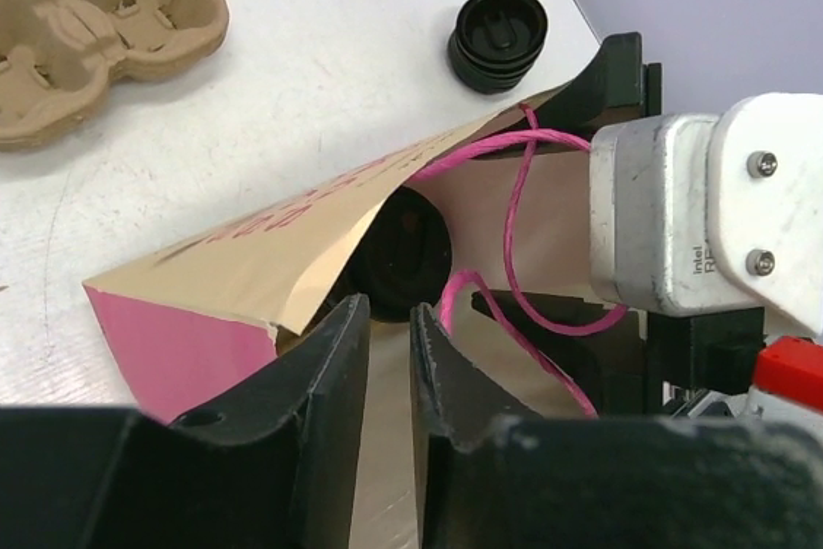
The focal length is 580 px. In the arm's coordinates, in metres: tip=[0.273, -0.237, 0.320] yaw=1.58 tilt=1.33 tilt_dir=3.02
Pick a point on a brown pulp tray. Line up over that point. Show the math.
Brown pulp tray: pixel (129, 6)
Going straight down, the gripper lands at: (209, 425)
Gap right in the image ≈ -0.112 m
Gap up in the image ≈ 0.314 m
Image right, in the arm's axes = (cos(yaw), sin(yaw)) = (cos(1.58), sin(1.58)) = (-0.009, 1.000)
Image up, in the arm's axes = (-sin(yaw), cos(yaw)) = (-1.000, -0.009)
Move = gap right × image right + gap up × image up = -0.112 × (-0.009, 1.000) + 0.314 × (-1.000, -0.009) = (-0.313, -0.115) m
New position = tip + move = (0.273, -0.237) + (-0.313, -0.115) = (-0.040, -0.352) m
Length of the move = √((-0.313)² + (-0.115)²) = 0.333 m
Already lined up (within 0.02 m)? 0.333 ≥ 0.02, so no
